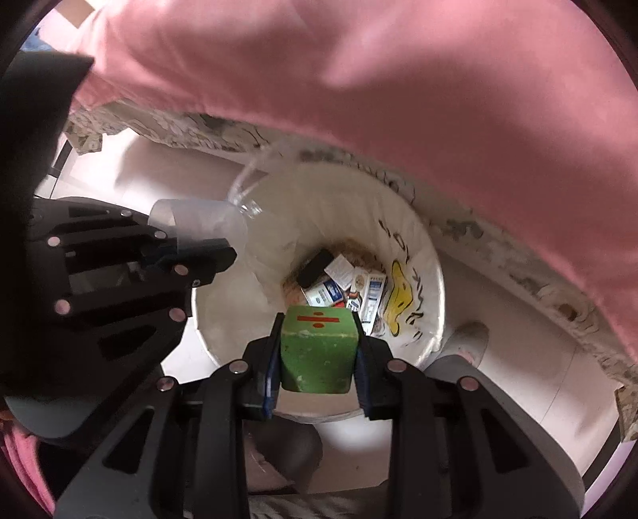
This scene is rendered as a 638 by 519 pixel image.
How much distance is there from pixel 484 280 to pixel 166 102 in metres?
0.57

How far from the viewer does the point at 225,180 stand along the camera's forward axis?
0.59m

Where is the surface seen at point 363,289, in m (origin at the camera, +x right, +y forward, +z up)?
(0.078, 0.407, -0.047)

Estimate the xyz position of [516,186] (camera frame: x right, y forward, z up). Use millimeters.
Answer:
(76, 67, 29)

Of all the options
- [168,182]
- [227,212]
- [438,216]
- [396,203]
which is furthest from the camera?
[168,182]

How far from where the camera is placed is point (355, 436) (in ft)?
1.42

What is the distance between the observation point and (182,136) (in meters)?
0.27

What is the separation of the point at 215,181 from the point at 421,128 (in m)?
0.63

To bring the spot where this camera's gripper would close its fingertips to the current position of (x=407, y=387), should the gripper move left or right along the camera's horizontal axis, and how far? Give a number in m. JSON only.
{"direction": "right", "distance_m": 0.027}

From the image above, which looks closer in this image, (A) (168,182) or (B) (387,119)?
(B) (387,119)

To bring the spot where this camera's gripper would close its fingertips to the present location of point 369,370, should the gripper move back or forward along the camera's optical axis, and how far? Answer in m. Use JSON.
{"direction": "back", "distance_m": 0.053}

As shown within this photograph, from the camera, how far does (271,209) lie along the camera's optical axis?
0.27 m

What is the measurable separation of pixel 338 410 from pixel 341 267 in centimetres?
28.3

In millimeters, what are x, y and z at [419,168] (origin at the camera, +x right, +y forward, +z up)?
(47, 98, 42)

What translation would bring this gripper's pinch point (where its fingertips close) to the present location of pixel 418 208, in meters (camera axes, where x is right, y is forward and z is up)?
(0.094, 0.082, 0.086)

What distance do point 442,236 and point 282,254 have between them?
0.24 m

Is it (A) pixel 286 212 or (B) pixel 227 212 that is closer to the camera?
(B) pixel 227 212

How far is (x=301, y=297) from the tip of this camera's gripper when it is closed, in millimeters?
353

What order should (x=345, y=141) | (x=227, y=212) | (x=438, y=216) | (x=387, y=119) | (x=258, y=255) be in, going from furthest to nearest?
(x=258, y=255) → (x=438, y=216) → (x=227, y=212) → (x=345, y=141) → (x=387, y=119)

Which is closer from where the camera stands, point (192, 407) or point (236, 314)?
point (192, 407)

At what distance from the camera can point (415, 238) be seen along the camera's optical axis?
22.6cm

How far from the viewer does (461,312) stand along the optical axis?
1.405 ft

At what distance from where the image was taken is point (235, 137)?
0.22 m

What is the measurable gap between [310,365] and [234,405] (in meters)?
0.03

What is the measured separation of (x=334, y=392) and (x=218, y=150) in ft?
1.05

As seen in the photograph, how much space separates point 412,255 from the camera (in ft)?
0.82

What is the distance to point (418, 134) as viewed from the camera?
0.259ft
